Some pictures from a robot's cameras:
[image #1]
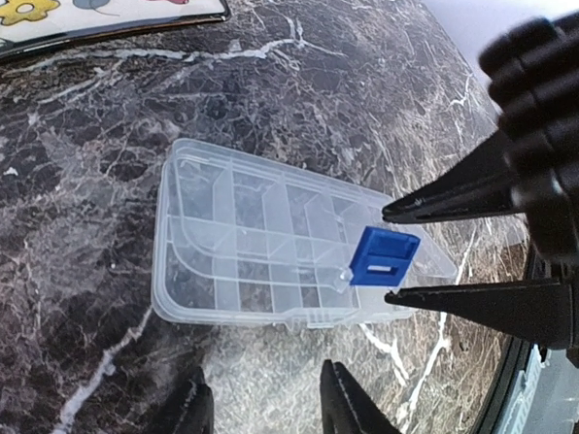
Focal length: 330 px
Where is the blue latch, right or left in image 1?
right

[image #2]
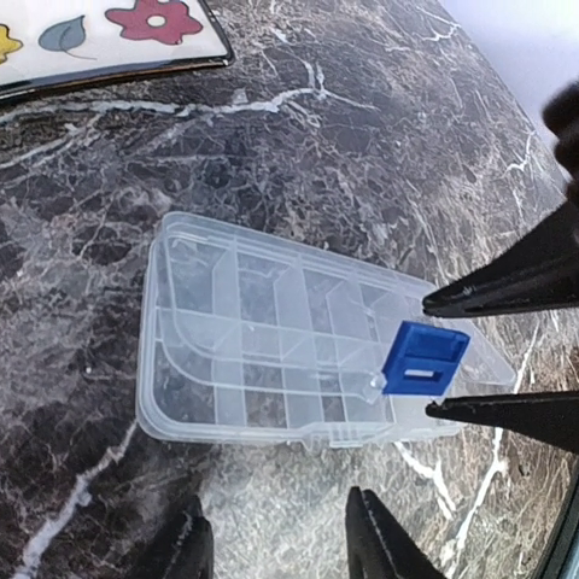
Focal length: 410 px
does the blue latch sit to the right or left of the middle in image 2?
right

